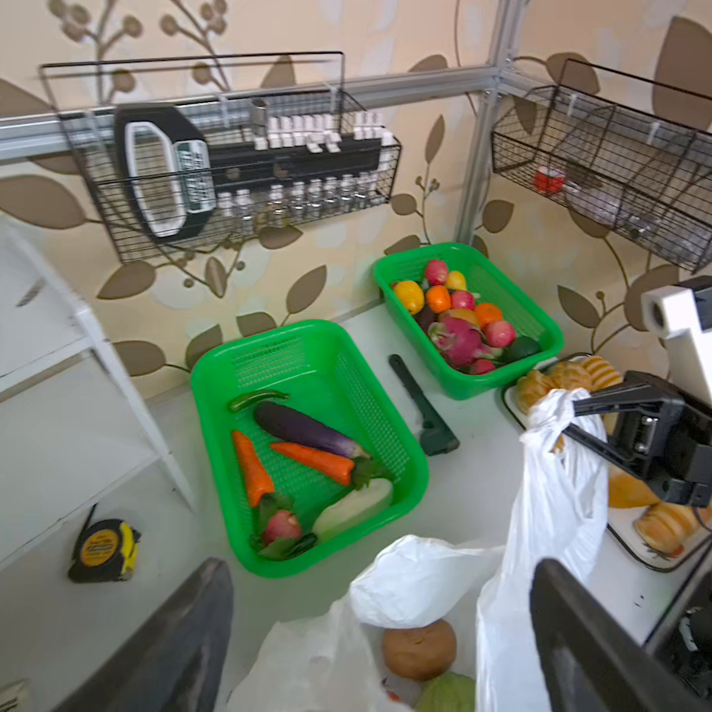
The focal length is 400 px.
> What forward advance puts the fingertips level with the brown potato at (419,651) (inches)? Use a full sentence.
Along the gripper's pointing direction, the brown potato at (419,651) lies ahead of the fingertips by 7.7 in.
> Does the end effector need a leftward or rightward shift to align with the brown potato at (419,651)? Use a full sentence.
With the gripper as reference, the brown potato at (419,651) sits to the right.
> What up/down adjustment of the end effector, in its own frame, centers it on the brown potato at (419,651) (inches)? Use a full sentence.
The up/down offset of the brown potato at (419,651) from the tool axis, in gripper coordinates, is 15.2 in down.
